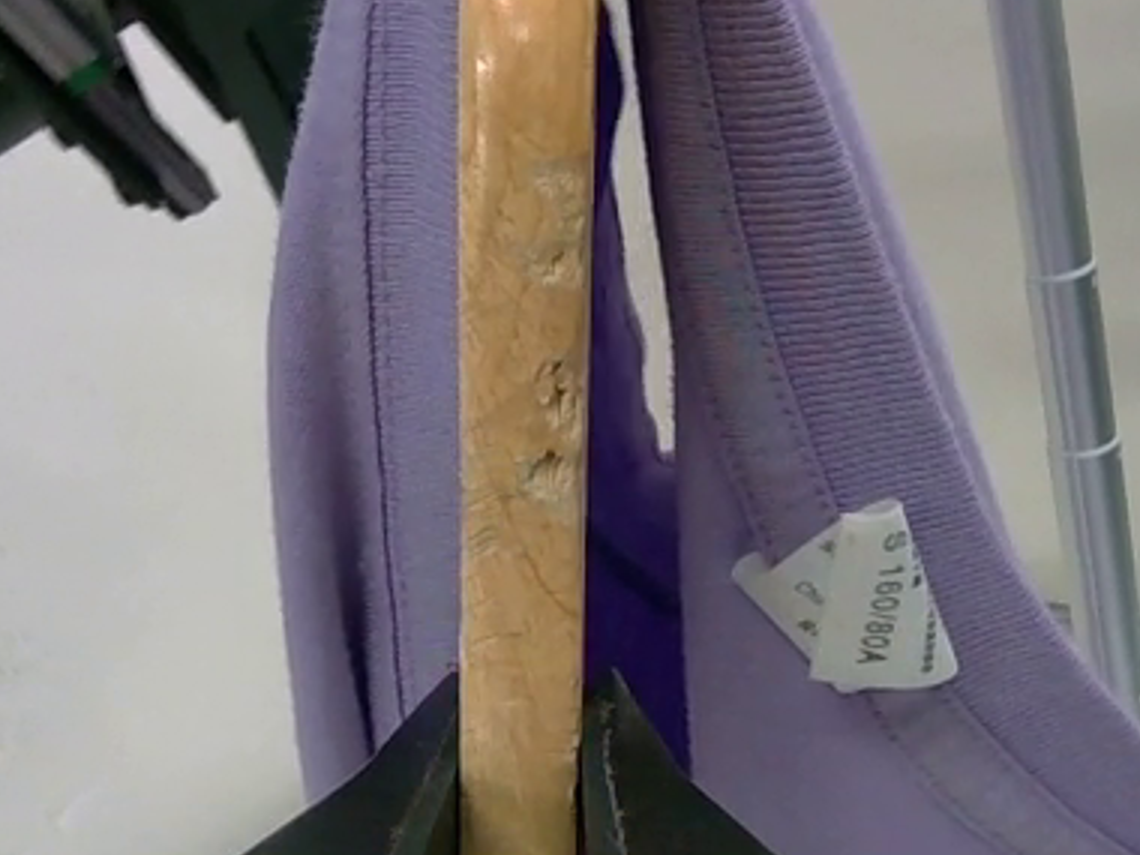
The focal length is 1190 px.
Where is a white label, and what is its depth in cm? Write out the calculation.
Pixel: (853, 601)
Opposite edges: (789, 636), (927, 587)
Size in the image = √((927 − 789)² + (636 − 587)²) = 146 px
True size ≈ 1.8 cm
Distance = focal length × true size ÷ size in the image = 1190 × 1.8 ÷ 146 = 14.7 cm
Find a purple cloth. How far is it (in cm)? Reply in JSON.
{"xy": [1006, 781], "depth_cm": 15.4}
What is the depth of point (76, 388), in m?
0.716
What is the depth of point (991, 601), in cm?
14.4
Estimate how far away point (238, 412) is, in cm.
79.0
